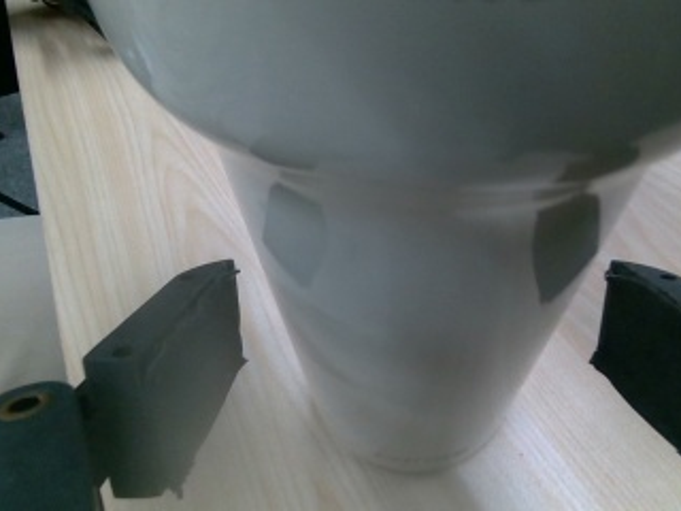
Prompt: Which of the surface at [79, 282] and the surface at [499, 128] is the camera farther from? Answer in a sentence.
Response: Of the surface at [79, 282] and the surface at [499, 128], the one with the larger depth is the surface at [79, 282].

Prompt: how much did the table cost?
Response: i can't tell what the table cost from a photo.

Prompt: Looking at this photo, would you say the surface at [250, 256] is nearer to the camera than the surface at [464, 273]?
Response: No.

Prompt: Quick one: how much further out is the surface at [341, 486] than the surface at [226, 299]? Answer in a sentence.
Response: Taking the surface at [226, 299] as the reference, the surface at [341, 486] is farther away by 2.9 in.

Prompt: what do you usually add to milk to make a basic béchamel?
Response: a roux of butter and flour

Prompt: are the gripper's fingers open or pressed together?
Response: they're open, with a gap between them.

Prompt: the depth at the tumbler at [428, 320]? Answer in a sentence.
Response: Looking through the camera, the tumbler at [428, 320] is about 3.7 in away.

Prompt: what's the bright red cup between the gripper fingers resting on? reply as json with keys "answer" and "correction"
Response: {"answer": "a light wood-grain surface", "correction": "the cup is whitish grey, not bright red"}

